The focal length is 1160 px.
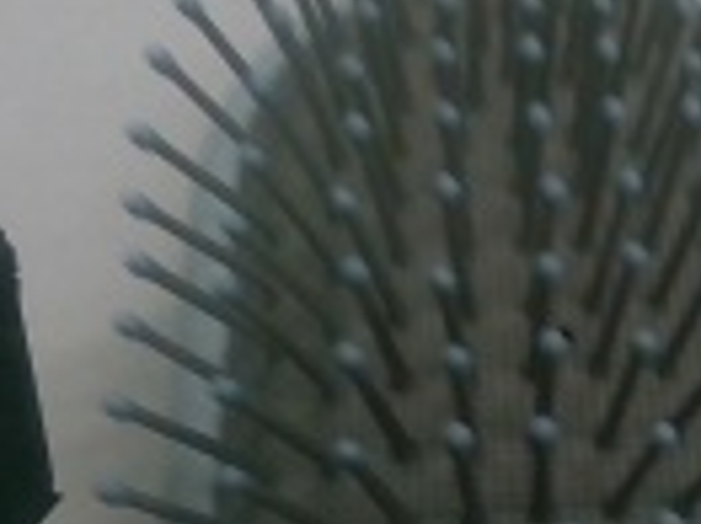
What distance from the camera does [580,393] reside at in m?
0.09

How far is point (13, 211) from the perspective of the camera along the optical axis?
5.65 inches

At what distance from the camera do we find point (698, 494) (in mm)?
81

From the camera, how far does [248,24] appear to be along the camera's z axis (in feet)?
0.52

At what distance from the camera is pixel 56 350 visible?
0.429 feet

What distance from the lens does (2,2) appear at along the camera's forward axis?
0.527 feet

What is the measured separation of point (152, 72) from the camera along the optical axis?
153mm
